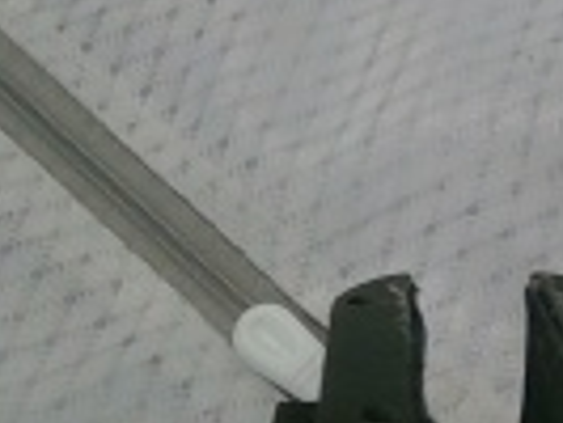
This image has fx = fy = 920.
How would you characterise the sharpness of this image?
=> The image is rather blurry and lacks fine detail.
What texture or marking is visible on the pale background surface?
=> Small dark dimples or specks
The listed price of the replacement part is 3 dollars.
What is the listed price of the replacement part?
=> 3 dollars
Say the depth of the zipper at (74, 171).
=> 189 mm
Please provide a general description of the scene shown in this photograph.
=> The photograph shows a close view of a pale, textured surface crossed diagonally by a grey strip with a darker line along its middle. A smooth white piece with a rounded end lies on the lower part of the strip. Two dark gripper fingers extend into view at the lower right.
